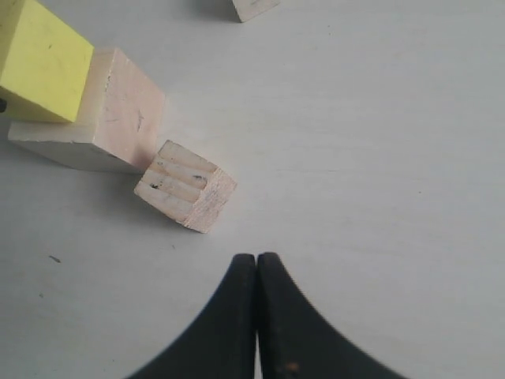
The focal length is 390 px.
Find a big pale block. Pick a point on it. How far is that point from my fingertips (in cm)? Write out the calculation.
Where the fingertips would meet: at (256, 283), depth ≈ 12.0 cm
Big pale block: at (111, 137), depth ≈ 29.9 cm
Ahead = object depth - fingertip depth = 29.9 - 12.0 = 17.9 cm
Right of the fingertips ≈ -10.8 cm
Down from the fingertips ≈ -6.2 cm
Distance = √(ahead² + right² + down²) = √(17.9² + (-10.8)² + (-6.2)²) = 21.8 cm
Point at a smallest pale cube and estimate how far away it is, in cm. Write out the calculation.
Position in the image: (185, 185)
Edge pixels: (151, 164), (220, 210)
Size in pixels = √((220 - 151)² + (210 - 164)²) = 83 px
Actual size ≈ 6.6 cm
Distance = focal length × actual size / size in pixels = 390 × 6.6 / 83 = 31.0 cm
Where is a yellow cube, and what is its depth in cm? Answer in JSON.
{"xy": [44, 57], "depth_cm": 24.9}
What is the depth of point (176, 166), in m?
0.292
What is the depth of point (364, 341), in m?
0.270
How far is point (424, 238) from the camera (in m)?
0.278
